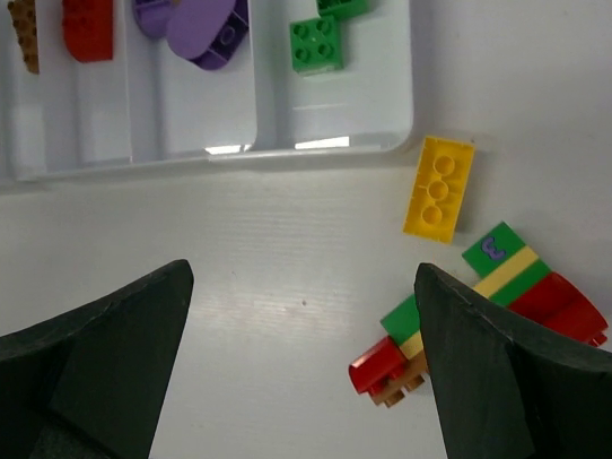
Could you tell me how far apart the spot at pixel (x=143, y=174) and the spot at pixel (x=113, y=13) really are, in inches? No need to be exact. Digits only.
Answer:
5
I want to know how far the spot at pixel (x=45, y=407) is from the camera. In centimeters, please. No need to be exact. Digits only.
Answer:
7
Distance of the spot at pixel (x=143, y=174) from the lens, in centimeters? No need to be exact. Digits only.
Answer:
36
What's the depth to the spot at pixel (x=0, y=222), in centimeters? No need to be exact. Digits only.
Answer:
41
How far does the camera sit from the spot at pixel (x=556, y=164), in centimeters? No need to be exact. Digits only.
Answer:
27
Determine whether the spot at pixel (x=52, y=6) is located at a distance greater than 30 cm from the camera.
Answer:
Yes.
